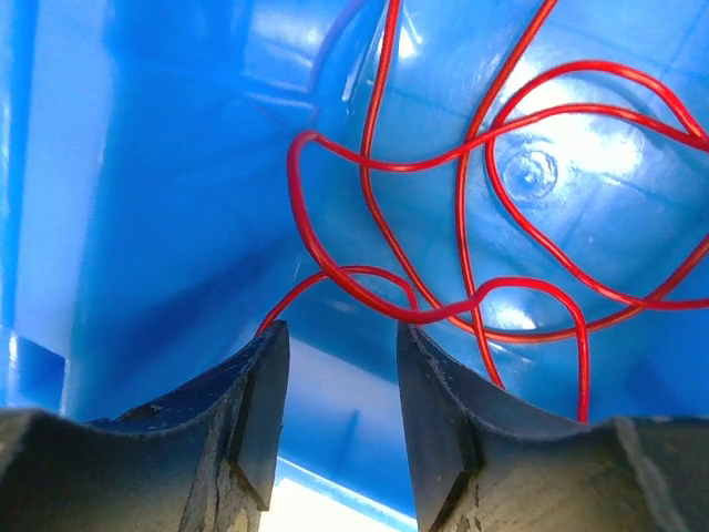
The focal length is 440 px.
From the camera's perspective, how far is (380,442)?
0.481 ft

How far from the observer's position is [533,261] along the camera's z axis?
0.149 m

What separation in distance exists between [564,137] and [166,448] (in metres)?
0.138

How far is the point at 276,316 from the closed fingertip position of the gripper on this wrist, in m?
0.031

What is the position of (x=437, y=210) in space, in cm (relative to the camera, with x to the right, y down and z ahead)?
(2.9, -2.1, 15.1)

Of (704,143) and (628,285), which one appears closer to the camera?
(704,143)

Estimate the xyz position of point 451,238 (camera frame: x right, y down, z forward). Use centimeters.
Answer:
(3.4, -1.1, 15.3)

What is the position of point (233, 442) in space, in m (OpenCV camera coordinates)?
(-0.021, 0.030, 0.076)

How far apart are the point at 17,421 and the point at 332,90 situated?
113mm

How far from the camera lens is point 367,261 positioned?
0.527ft

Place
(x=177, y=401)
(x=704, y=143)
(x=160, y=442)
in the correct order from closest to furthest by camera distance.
(x=160, y=442) → (x=177, y=401) → (x=704, y=143)

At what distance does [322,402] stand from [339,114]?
0.098 metres

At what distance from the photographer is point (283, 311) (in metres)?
0.170

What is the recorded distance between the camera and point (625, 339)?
0.149 m

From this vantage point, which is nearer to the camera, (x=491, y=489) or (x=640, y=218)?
(x=491, y=489)

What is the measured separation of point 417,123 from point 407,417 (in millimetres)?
93

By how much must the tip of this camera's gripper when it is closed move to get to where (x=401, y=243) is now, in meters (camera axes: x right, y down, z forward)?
(0.021, -0.030, 0.008)

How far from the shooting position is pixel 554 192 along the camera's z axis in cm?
14.1

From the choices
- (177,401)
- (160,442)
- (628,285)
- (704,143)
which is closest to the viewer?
(160,442)

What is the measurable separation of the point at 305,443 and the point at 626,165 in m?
0.134

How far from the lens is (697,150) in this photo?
12.9cm

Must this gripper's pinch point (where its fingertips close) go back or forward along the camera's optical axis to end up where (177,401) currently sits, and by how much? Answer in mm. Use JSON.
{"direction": "back", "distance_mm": 69}

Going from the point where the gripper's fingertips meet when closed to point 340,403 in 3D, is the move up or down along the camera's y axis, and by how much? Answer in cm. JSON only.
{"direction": "down", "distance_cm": 2.8}

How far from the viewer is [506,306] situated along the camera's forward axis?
156mm

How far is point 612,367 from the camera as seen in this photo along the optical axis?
15.3 centimetres

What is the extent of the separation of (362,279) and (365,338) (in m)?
0.025
